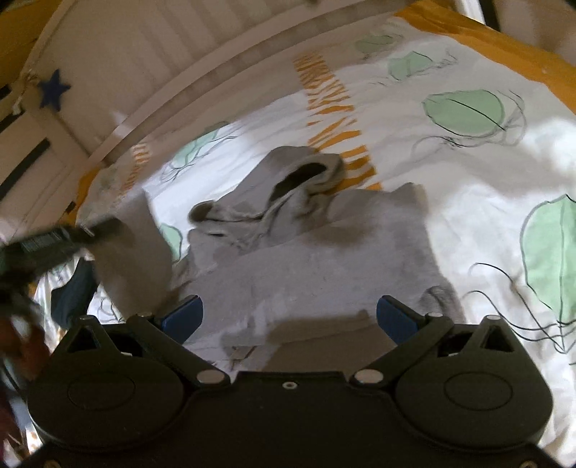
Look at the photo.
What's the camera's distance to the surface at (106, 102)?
The camera's distance to the surface at (106, 102) comes out to 38.1 inches.
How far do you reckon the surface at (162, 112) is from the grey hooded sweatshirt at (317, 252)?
The distance separating the surface at (162, 112) and the grey hooded sweatshirt at (317, 252) is roughly 44.6 inches.
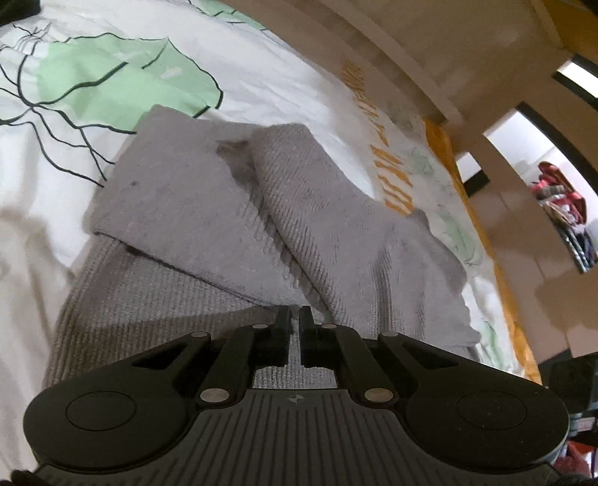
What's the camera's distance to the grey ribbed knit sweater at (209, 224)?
The camera's distance to the grey ribbed knit sweater at (209, 224) comes out to 5.9 inches.
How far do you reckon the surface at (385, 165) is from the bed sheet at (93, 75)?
The distance separating the surface at (385, 165) and the bed sheet at (93, 75) is roughly 17.8 inches.
